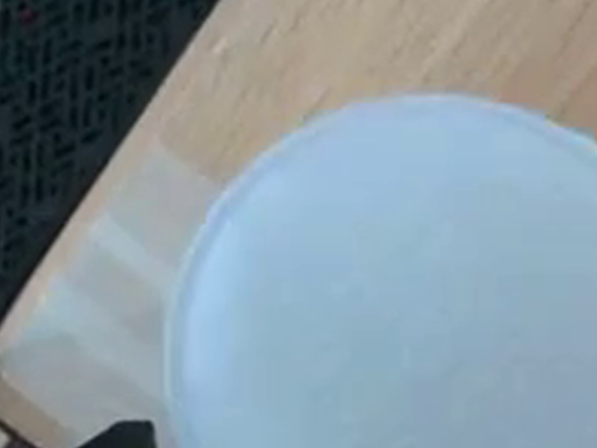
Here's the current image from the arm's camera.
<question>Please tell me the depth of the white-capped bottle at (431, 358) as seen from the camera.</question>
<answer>~7.8 cm</answer>
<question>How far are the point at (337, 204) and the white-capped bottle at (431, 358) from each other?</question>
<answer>~1.4 cm</answer>
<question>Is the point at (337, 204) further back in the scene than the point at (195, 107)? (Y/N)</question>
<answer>N</answer>
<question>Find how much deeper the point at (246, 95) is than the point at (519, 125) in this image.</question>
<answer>~7.0 cm</answer>
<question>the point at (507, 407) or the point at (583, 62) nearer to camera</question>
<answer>the point at (507, 407)</answer>
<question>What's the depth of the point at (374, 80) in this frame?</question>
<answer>~14.6 cm</answer>
